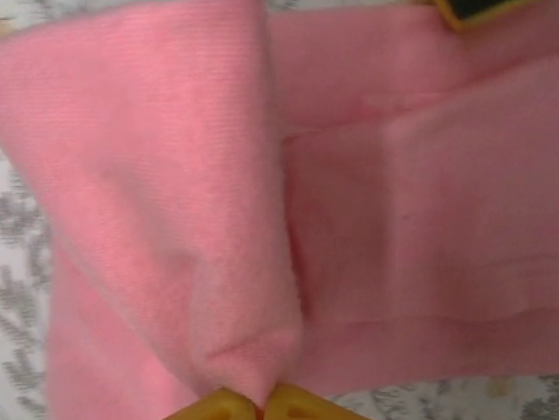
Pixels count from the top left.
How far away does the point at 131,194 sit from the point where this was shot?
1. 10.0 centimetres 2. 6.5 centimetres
1.
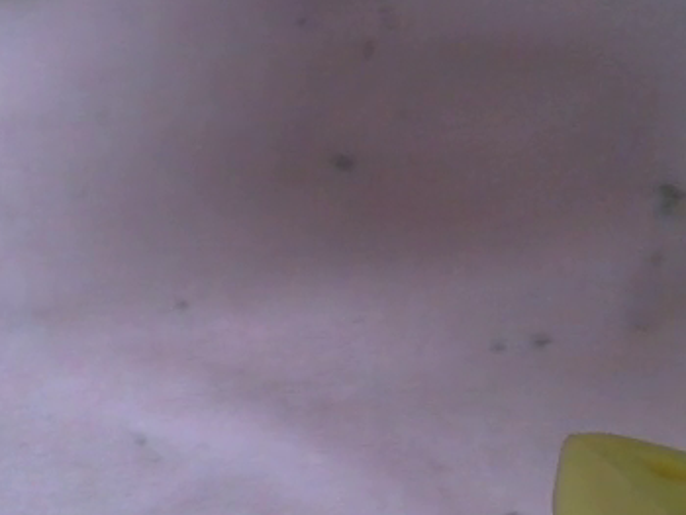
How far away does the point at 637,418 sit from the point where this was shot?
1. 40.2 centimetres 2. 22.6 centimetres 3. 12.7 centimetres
3.
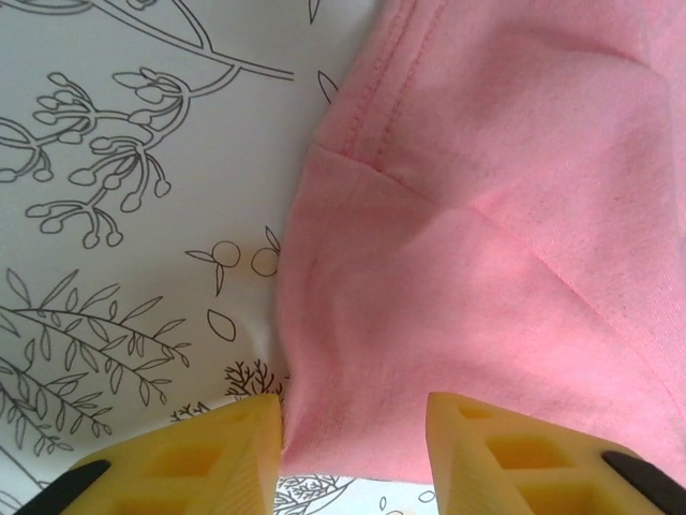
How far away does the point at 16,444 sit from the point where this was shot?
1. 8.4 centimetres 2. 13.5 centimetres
1.
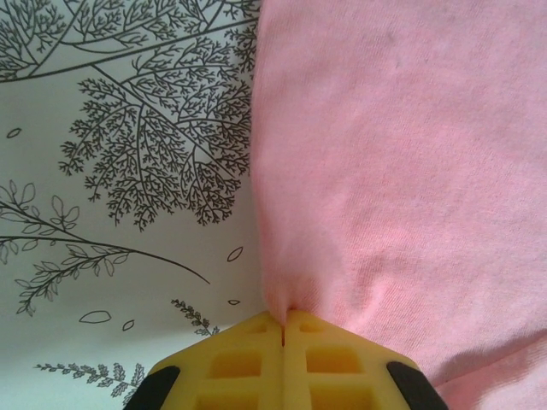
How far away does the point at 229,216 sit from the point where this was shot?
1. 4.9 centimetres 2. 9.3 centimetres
2.
